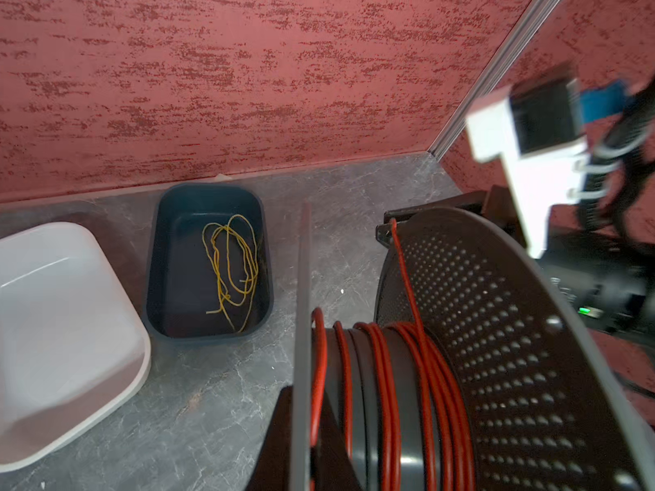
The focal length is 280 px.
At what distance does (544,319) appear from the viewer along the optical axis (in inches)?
3.15

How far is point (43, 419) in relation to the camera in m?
0.283

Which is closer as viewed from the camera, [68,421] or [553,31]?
[68,421]

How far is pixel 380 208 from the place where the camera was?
2.091 ft

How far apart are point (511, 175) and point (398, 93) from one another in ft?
1.731

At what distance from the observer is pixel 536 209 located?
17.2 cm

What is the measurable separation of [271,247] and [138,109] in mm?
287

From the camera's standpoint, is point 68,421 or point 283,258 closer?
point 68,421

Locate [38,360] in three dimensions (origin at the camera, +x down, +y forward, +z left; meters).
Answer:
(0.132, 0.308, 0.357)

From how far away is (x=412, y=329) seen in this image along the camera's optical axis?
13.7 centimetres

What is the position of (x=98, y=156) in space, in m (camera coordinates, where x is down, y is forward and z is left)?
(-0.137, 0.416, 0.376)

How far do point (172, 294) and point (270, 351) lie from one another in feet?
0.548

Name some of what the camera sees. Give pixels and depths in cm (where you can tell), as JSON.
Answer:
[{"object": "cable", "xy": [386, 383]}, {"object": "tilted dark spool", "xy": [508, 340], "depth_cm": 9.2}]

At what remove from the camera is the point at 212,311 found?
0.400m

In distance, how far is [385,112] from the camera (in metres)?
0.640

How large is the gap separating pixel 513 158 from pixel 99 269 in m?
0.472

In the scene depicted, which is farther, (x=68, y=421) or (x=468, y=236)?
(x=68, y=421)

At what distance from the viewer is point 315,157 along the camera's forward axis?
0.654 meters
